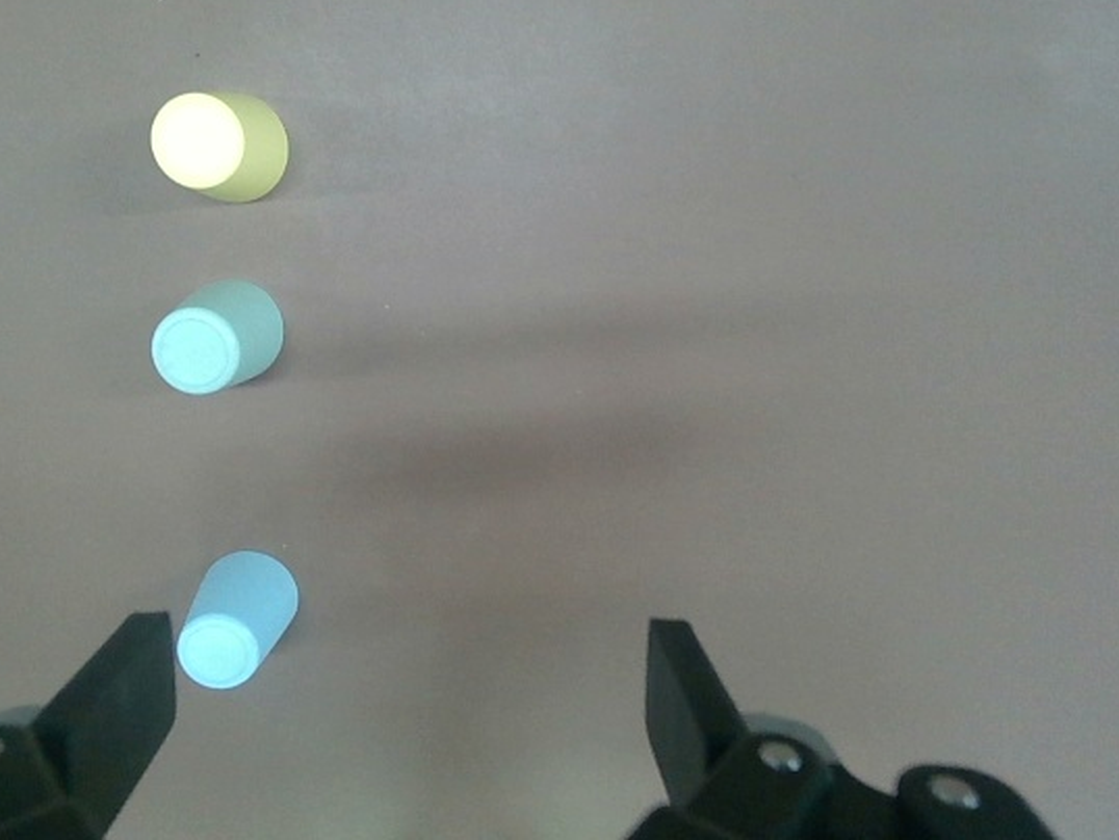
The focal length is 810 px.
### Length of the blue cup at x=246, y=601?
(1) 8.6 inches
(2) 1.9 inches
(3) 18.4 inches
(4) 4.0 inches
(4)

